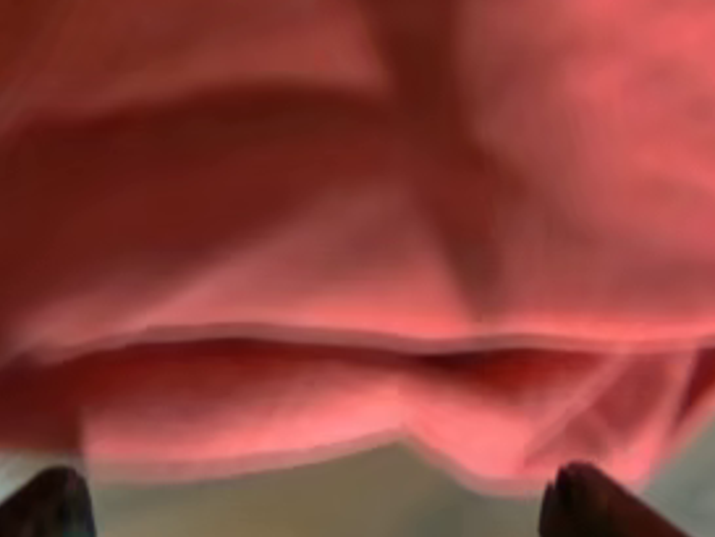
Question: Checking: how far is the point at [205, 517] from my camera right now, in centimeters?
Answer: 13.9

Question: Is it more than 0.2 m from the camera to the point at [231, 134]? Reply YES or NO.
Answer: NO

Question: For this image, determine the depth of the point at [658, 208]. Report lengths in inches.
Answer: 6.2

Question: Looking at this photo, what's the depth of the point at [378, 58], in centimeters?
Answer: 11.3

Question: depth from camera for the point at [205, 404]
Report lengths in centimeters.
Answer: 12.2

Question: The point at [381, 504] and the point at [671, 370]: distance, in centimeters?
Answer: 7.0

